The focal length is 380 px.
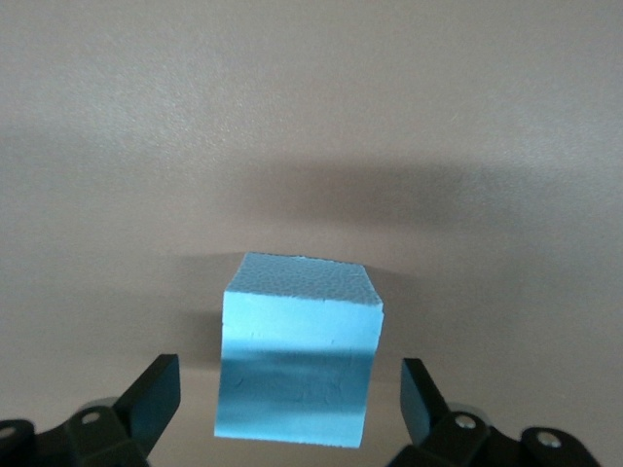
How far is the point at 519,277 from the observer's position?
197mm

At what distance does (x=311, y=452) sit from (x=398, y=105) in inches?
7.66

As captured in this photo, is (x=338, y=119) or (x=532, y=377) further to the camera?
(x=532, y=377)

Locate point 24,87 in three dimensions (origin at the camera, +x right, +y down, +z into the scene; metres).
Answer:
(-0.132, -0.069, 0.170)

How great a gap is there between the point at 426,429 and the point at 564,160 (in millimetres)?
149

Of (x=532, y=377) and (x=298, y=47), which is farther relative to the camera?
(x=532, y=377)

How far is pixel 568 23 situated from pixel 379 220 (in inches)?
4.91

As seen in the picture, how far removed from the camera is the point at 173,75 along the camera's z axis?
17.1 centimetres

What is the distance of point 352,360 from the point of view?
0.457 ft

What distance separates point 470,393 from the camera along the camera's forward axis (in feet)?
0.69

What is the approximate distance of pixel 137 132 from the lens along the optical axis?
0.18 metres

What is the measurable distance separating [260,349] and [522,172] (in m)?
0.15

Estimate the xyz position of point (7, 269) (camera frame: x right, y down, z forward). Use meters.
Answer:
(-0.154, 0.016, 0.187)

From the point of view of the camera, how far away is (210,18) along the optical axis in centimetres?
16.7

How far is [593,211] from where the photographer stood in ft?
0.63

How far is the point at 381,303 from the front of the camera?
0.14m

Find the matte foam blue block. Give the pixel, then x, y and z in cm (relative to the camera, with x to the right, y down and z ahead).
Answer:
[297,354], at (-0.6, 4.3, 13.8)
